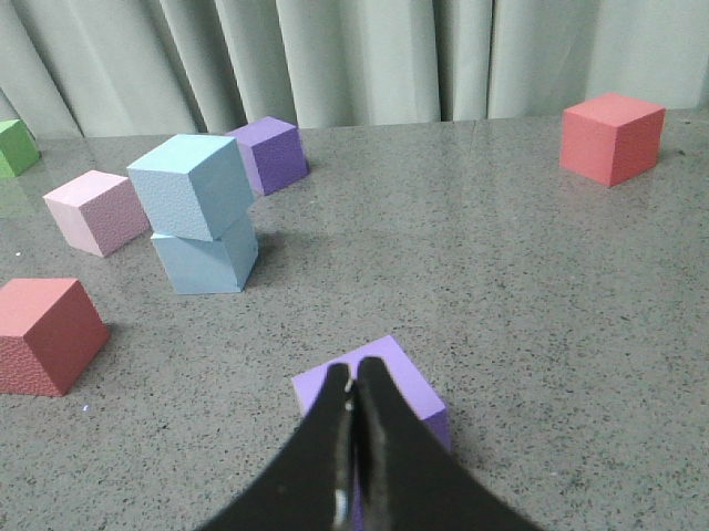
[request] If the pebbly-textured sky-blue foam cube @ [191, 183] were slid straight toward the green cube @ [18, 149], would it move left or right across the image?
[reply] left
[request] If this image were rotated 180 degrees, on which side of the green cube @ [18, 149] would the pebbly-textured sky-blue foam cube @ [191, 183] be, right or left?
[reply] left
